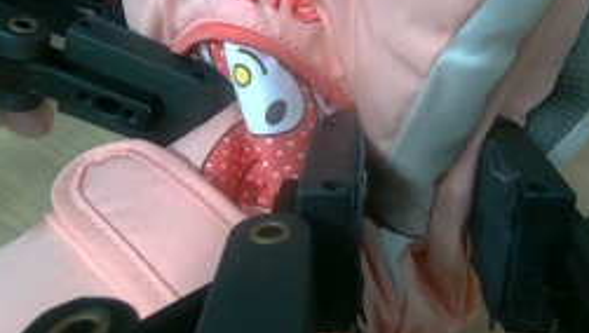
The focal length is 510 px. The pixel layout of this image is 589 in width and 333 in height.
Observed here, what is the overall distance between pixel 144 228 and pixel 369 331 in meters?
0.044

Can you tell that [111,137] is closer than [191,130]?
No

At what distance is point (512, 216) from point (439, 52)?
0.027 meters

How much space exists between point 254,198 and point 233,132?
0.014 m

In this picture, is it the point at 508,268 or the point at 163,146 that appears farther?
the point at 163,146

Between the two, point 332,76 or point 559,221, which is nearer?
point 559,221

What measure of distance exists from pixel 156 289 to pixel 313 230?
26mm

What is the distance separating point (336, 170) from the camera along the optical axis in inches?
3.04

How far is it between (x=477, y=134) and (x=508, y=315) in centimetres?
3.1

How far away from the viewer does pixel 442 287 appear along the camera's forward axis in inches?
3.95

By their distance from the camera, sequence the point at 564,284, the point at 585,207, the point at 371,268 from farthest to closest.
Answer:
1. the point at 585,207
2. the point at 371,268
3. the point at 564,284

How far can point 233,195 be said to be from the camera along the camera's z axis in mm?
95

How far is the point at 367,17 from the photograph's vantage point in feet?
0.273

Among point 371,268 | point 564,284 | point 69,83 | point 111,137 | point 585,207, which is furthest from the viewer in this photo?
point 111,137

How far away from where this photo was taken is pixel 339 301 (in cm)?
7.7

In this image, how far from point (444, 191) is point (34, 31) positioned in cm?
9.4

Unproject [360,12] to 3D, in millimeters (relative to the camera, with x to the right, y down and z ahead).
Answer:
(11, -26, 85)

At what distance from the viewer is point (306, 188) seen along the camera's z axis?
74 millimetres

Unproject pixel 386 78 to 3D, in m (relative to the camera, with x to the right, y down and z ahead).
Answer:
(0.015, -0.015, 0.084)

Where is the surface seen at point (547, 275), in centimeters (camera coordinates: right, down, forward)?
(3.8, 1.6, 7.2)

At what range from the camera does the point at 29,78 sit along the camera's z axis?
11.9cm

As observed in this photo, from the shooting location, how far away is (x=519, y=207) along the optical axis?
2.77 inches

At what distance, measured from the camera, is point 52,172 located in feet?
0.872
